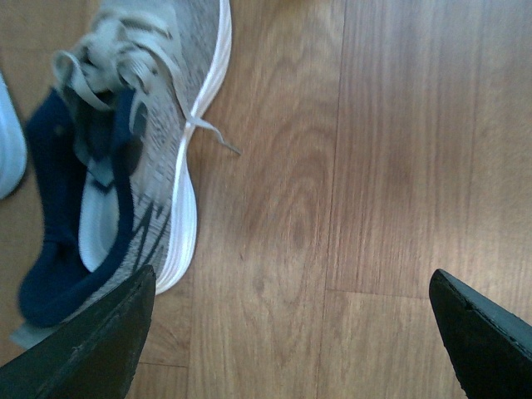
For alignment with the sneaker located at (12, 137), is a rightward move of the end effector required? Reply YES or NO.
NO
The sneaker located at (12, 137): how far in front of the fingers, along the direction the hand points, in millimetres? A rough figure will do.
175 millimeters
